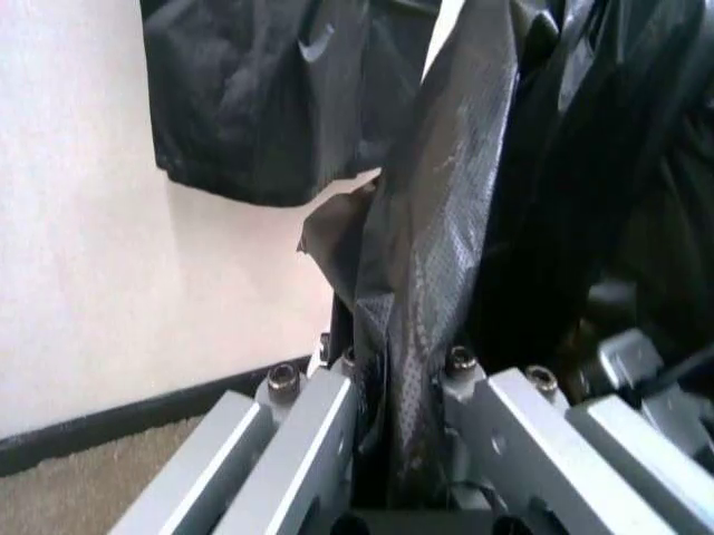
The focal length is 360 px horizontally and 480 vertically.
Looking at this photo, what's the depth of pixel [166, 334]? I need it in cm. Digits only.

47.0

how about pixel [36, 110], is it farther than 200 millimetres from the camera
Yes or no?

Yes.

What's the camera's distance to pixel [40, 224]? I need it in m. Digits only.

0.337

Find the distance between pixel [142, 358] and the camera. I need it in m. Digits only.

0.471

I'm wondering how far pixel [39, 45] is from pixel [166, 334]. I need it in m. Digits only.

0.275

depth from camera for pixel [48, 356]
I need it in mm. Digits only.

411

